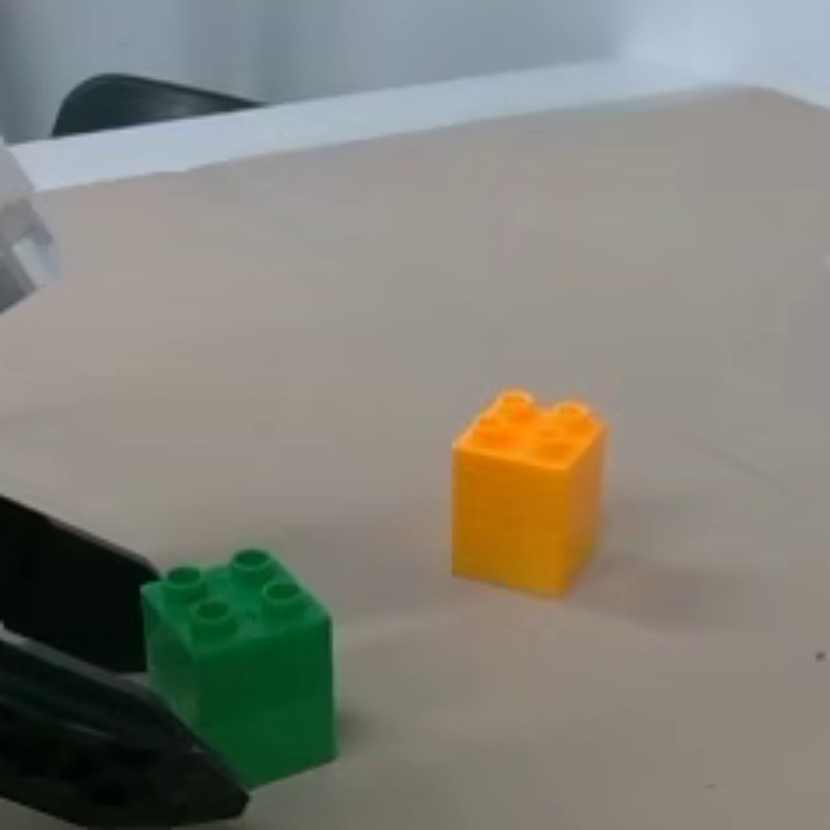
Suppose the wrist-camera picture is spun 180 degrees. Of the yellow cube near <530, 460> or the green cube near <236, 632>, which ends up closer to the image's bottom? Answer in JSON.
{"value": "the yellow cube"}
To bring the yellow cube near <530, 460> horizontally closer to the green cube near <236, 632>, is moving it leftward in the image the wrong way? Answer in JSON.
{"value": "no"}
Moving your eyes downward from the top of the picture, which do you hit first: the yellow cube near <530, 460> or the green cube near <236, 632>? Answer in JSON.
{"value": "the yellow cube"}
